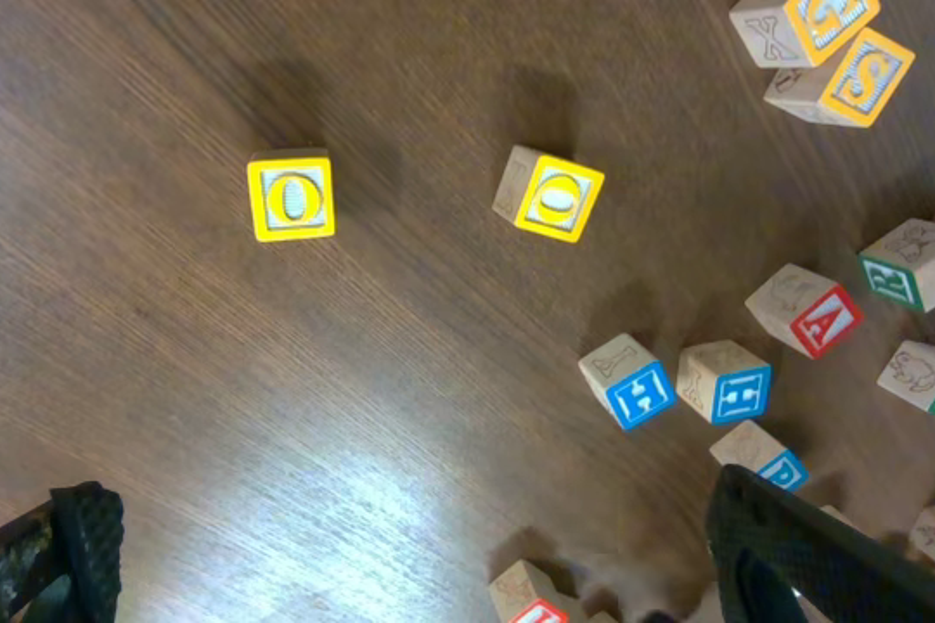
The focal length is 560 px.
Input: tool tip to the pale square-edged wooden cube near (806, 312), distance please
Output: I estimate 26.5 cm.
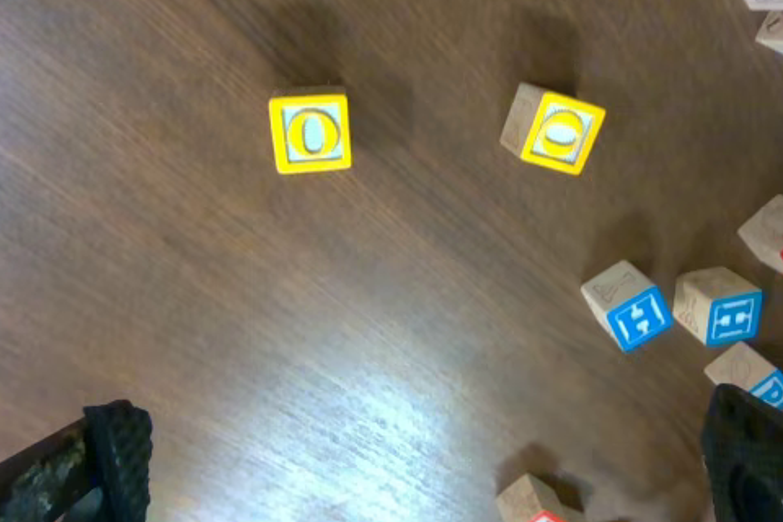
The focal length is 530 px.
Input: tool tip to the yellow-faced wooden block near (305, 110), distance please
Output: I estimate 14.6 cm.
